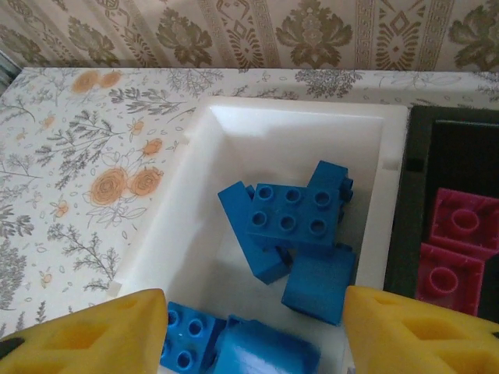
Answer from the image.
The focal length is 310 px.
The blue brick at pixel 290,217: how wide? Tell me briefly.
I'd estimate 48 mm.
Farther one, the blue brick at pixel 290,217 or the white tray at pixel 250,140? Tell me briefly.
Probably the white tray.
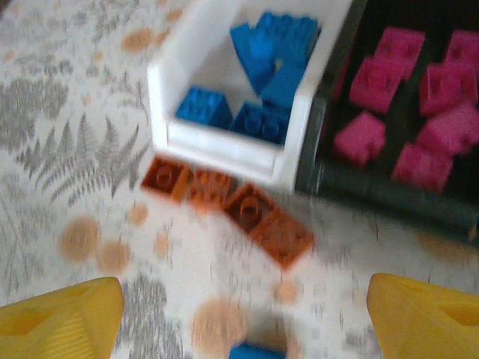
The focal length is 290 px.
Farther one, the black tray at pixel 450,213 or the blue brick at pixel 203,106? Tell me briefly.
Probably the blue brick.
